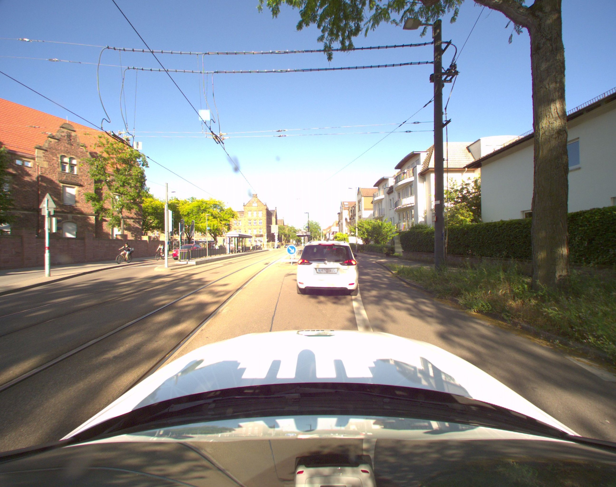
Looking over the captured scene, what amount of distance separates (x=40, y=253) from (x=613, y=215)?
1142 inches

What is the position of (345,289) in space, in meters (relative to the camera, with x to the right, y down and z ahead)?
(0.92, 1.27, 6.30)

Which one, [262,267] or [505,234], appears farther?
[262,267]

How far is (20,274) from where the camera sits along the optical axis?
12174 millimetres

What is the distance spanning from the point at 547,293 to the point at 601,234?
13.1 ft

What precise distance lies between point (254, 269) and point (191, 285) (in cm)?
549

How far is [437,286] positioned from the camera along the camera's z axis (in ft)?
22.0

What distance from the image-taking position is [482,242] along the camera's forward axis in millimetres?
10435

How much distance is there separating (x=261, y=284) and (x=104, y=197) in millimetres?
35002

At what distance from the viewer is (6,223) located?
52.7ft

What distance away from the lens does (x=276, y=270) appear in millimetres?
13306

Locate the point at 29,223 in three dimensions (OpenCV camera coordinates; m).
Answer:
(-34.37, -2.23, 27.98)

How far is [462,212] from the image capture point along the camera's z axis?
16.8m

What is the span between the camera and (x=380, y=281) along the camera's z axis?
31.0ft

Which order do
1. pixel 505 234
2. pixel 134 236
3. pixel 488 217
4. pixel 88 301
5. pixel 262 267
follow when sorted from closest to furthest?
pixel 88 301, pixel 505 234, pixel 262 267, pixel 488 217, pixel 134 236

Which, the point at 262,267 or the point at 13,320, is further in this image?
the point at 262,267

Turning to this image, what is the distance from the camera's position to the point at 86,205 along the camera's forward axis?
105ft

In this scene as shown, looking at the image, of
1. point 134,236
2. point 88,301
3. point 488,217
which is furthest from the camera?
point 134,236

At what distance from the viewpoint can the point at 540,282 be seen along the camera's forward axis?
15.3 feet

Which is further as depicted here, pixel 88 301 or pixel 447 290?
pixel 88 301

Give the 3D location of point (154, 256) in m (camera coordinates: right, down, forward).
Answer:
(-20.91, 1.92, 30.58)

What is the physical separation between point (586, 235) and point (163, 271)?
18262mm

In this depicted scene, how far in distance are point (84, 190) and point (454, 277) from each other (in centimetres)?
4449
